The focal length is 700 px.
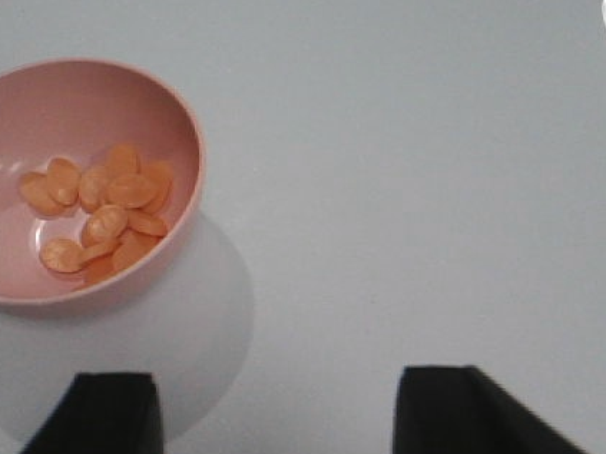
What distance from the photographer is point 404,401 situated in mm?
107

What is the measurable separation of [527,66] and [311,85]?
0.125 metres

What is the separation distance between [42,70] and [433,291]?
0.712ft

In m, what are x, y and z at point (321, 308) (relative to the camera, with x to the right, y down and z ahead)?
(0.009, 0.038, 0.333)

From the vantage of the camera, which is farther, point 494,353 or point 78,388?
point 494,353

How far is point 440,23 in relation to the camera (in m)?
0.439

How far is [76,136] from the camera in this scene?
0.361 m

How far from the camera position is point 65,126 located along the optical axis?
35.7 centimetres

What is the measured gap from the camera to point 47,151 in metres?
0.357

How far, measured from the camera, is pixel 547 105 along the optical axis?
40.2 cm

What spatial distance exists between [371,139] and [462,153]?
0.048 metres

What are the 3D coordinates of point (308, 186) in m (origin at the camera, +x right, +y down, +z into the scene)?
(0.003, -0.021, 0.371)

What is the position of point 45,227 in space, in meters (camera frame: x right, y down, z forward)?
(-0.129, 0.000, 0.348)

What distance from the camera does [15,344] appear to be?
0.320 metres

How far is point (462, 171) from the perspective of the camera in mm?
377

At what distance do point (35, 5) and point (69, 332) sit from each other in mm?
238

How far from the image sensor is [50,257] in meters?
0.333

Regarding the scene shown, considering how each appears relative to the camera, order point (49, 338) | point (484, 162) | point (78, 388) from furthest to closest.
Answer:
point (484, 162) > point (49, 338) > point (78, 388)

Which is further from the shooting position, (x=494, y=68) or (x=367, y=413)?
(x=494, y=68)

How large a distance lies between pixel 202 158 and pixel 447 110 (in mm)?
162

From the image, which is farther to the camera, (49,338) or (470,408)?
(49,338)

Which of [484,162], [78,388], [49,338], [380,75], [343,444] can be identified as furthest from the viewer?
[380,75]

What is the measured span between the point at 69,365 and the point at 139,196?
86 mm
